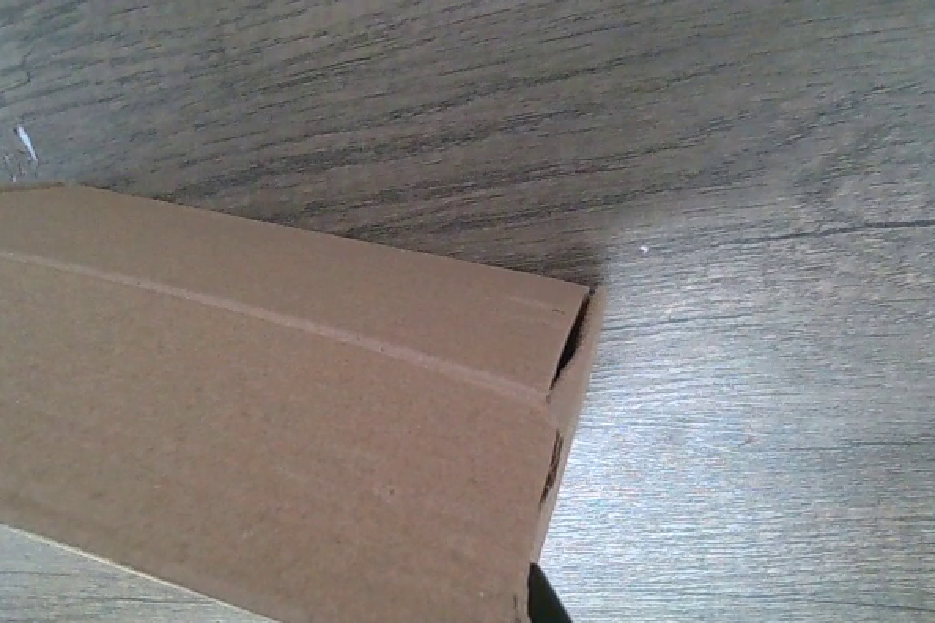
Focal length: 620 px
Suppose the cardboard near (306, 428) gets nudged to the right in the picture; would it end up more centred?
(a) yes (b) no
Answer: (a) yes
Swiping the small white scratch near (19, 129) toward the gripper: right or left, from the camera's view?
(a) left (b) right
Answer: (b) right
